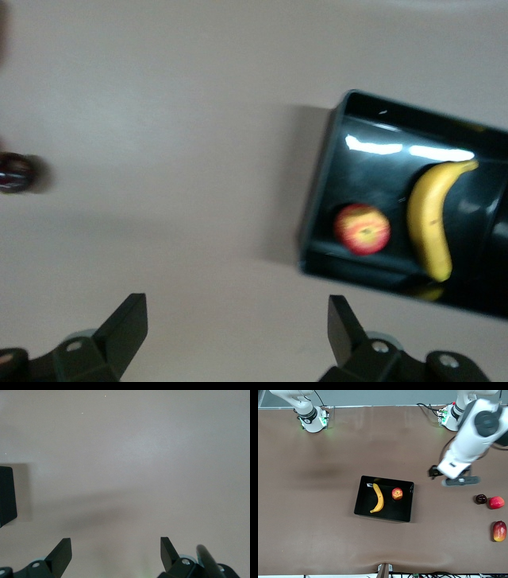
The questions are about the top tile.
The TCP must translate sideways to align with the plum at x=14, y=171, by three hundred thirty-three millimetres left.
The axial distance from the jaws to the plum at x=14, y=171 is two hundred seventy-five millimetres.
